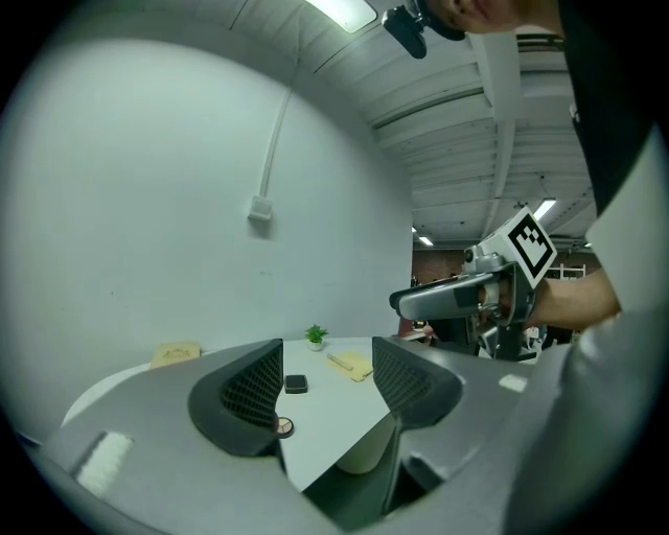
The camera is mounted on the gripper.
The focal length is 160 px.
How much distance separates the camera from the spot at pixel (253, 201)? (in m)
0.552 meters.
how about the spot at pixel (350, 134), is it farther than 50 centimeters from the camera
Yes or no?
Yes.
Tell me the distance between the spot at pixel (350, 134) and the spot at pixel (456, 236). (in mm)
5453 millimeters.
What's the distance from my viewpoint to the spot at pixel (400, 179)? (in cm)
175.3 centimeters.
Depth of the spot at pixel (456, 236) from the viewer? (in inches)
179.1 inches.
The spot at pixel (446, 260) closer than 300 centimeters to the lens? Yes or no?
No.
